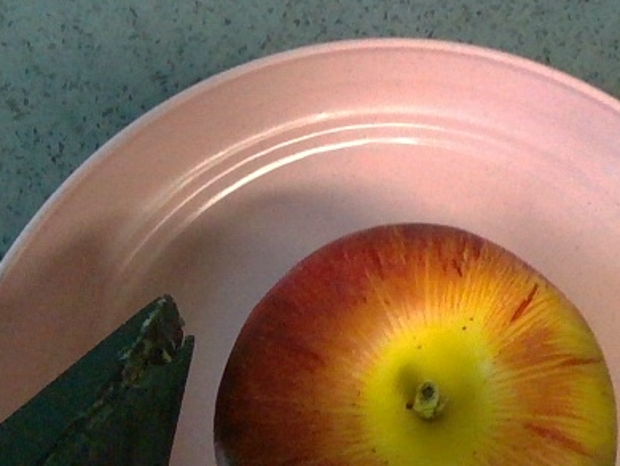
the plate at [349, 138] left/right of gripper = Left.
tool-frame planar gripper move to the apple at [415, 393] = Left 4 mm, down 7 mm.
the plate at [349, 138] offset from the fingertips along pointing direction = 84 mm.
